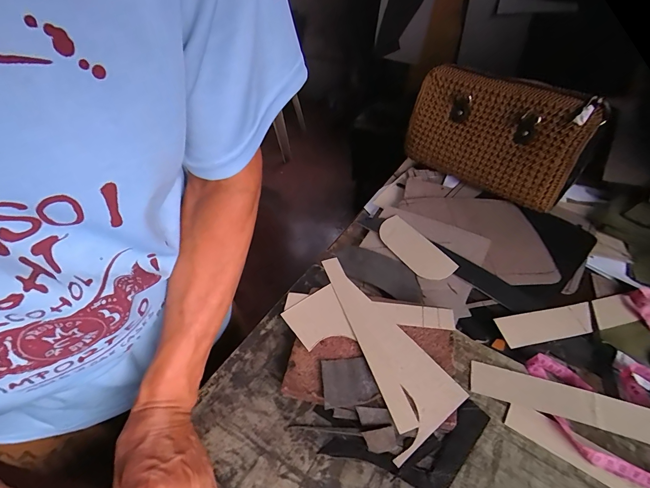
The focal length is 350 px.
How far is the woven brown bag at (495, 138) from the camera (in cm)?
59.8
